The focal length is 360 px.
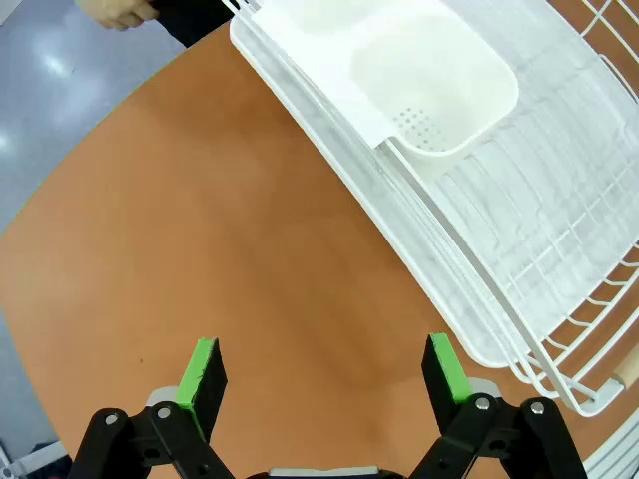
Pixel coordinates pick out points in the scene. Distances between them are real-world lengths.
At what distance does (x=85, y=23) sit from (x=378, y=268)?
6.022 ft

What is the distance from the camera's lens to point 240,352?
0.972 ft

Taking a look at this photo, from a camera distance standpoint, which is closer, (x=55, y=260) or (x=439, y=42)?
(x=439, y=42)

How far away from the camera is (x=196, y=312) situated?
0.305 meters

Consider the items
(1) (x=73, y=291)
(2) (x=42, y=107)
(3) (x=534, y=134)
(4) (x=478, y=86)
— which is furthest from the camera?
(2) (x=42, y=107)

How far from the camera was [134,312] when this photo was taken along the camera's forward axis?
313mm

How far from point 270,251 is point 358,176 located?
0.097m

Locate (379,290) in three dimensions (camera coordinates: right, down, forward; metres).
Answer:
(0.049, 0.037, 0.287)

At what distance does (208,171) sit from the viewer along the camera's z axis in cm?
31.7

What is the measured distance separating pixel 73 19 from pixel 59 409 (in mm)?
1863

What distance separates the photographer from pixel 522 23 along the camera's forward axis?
0.293 m

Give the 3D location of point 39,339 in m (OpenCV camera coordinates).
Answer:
(-0.329, 0.112, 0.325)

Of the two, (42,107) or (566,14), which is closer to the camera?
(566,14)

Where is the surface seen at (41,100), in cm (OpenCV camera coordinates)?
(-126.8, -66.1, 120.8)

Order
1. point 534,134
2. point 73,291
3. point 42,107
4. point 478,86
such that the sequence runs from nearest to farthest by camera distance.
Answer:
point 478,86
point 534,134
point 73,291
point 42,107

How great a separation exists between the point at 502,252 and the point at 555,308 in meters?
0.070

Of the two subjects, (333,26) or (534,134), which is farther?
(534,134)

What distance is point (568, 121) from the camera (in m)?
0.277

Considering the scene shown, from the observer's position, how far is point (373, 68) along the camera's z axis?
0.531 feet

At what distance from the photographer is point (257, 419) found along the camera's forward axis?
0.946 ft

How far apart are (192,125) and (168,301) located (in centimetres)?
17.0

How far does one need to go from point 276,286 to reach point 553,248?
0.789 feet

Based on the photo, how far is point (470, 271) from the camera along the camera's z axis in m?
0.272
